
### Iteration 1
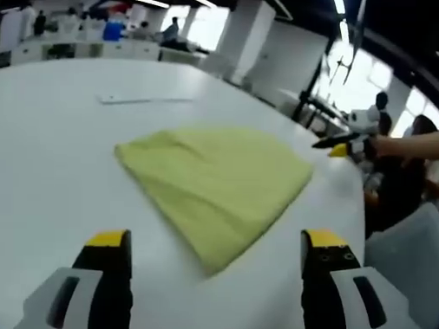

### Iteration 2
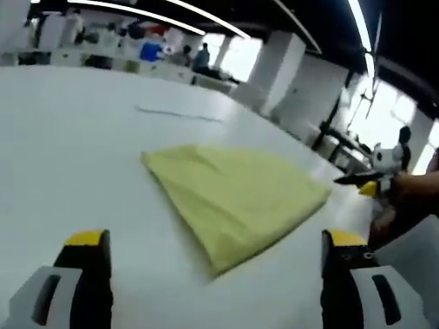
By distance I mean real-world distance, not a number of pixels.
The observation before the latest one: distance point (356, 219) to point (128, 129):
48.6 cm
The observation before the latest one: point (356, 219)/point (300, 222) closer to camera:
point (300, 222)
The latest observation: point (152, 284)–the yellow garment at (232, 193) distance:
18.0 cm
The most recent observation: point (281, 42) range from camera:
360.7 cm
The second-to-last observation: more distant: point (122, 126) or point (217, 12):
point (217, 12)
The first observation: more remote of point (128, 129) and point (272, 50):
point (272, 50)
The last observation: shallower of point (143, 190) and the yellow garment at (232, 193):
point (143, 190)
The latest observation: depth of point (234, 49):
504.8 cm
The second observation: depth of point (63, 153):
19.2 cm
